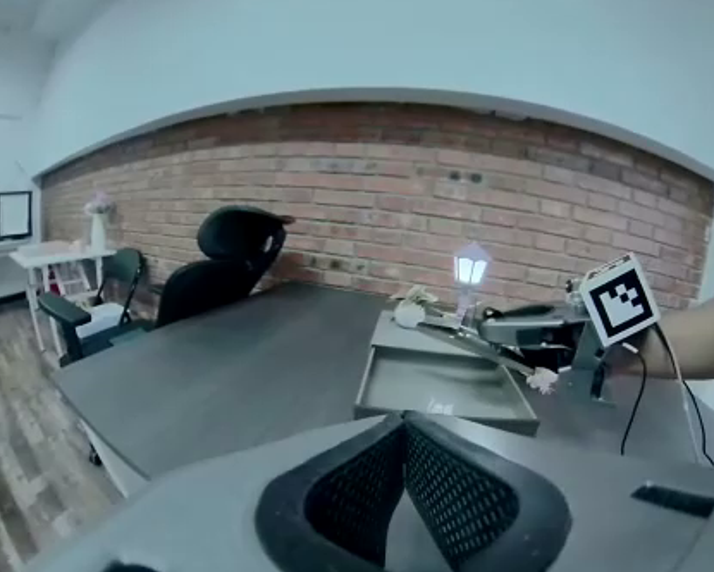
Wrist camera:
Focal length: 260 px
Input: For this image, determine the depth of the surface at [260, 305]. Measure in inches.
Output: 28.3
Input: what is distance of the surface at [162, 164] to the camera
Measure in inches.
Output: 43.9
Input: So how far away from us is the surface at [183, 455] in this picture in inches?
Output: 9.0
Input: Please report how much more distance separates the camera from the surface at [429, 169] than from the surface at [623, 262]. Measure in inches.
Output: 24.2
